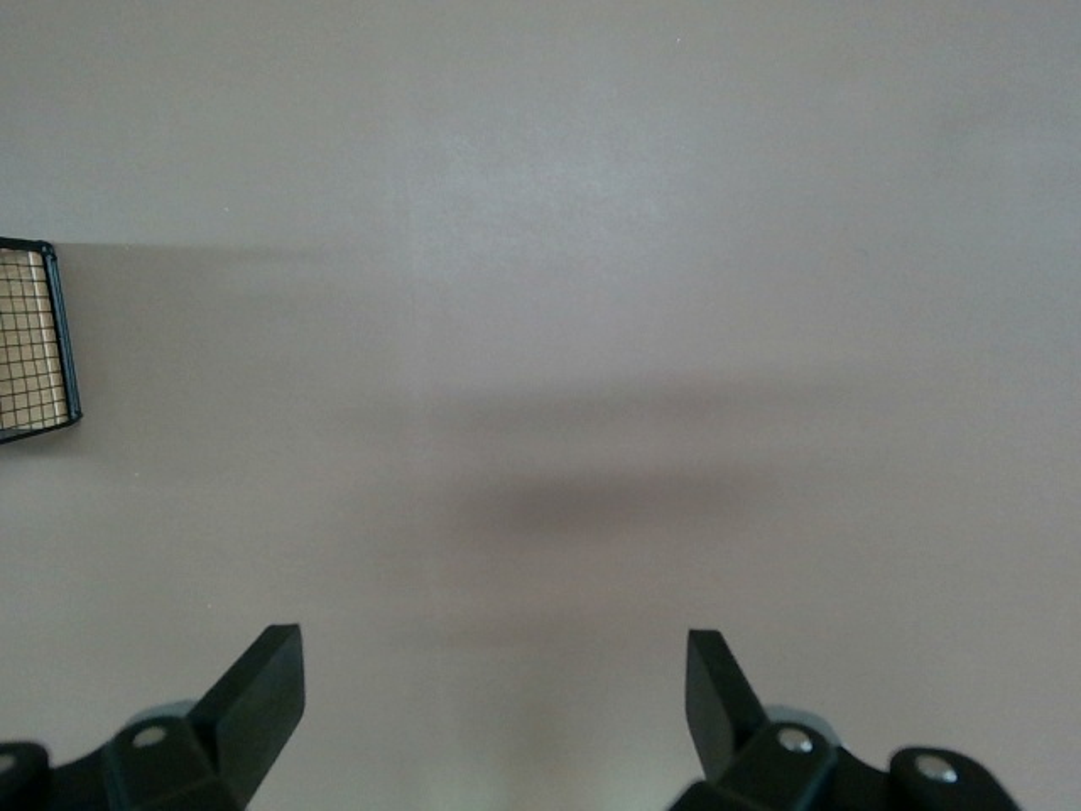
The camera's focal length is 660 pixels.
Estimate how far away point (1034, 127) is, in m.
0.51
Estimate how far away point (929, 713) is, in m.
0.60
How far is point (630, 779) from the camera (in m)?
0.63
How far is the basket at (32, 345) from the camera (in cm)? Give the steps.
Physical size: about 16.1 cm
Edge pixels: (41, 242), (41, 433)
Size in pixels = 433 - 242 = 191 px
Distance = focal length * physical size / size in pixels = 660 * 16.1 / 191 = 55.6 cm
